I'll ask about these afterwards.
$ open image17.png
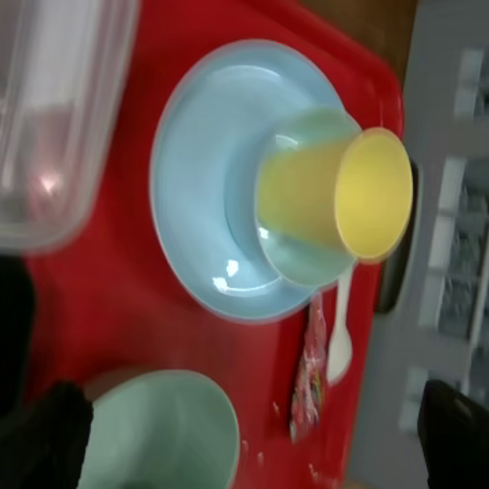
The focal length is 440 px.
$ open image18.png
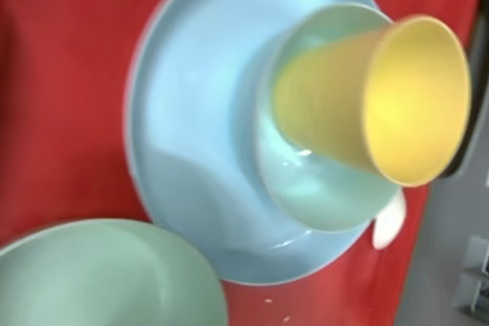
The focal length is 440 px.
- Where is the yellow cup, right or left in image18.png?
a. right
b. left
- a.
